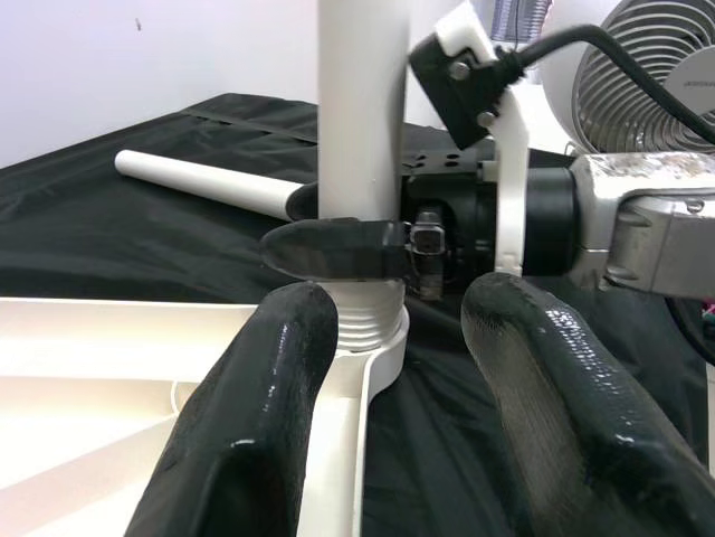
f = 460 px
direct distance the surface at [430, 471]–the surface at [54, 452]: 172 millimetres
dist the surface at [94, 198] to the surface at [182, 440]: 455 millimetres
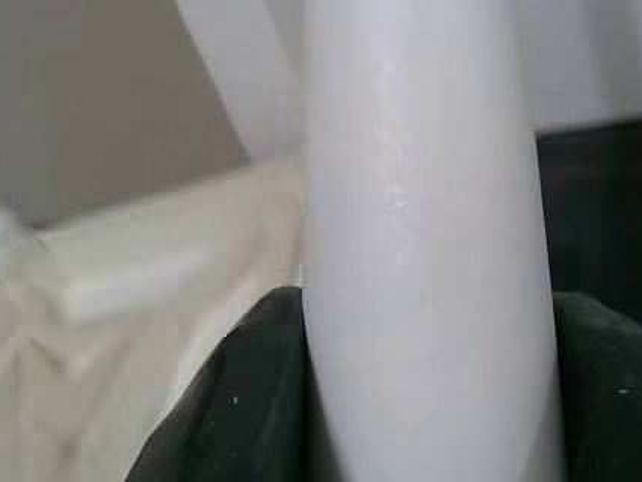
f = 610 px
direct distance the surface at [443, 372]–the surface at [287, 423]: 18 millimetres
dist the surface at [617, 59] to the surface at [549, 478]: 360 millimetres
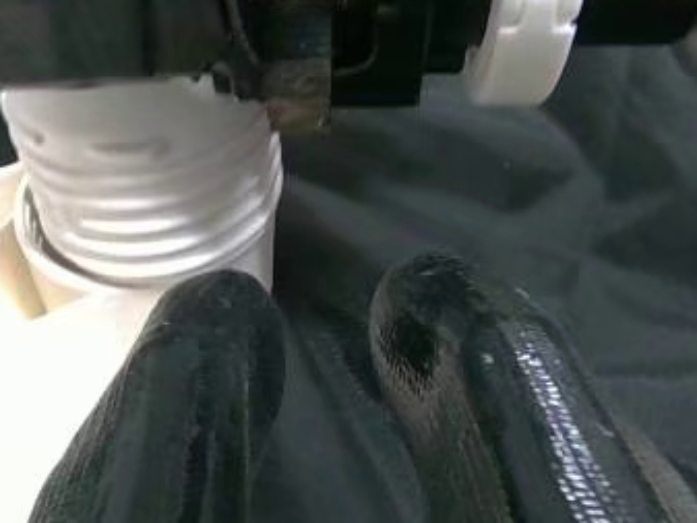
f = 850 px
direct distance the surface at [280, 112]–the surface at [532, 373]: 56 millimetres
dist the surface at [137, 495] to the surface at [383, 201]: 174 millimetres
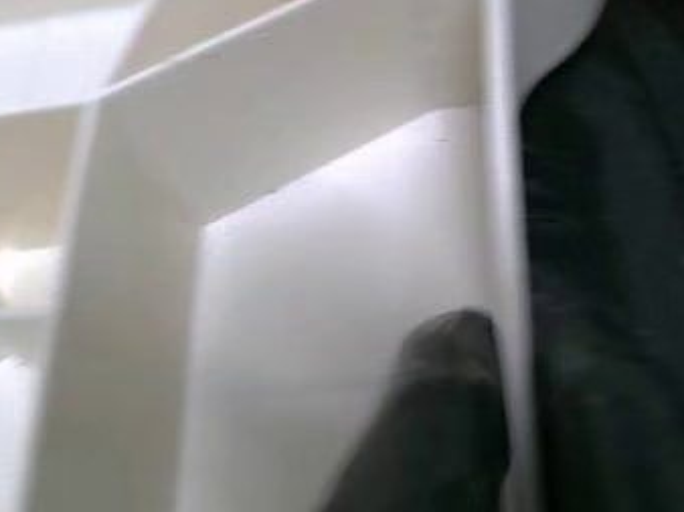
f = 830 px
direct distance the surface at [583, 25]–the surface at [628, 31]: 14 millimetres
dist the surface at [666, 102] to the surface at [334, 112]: 54 millimetres
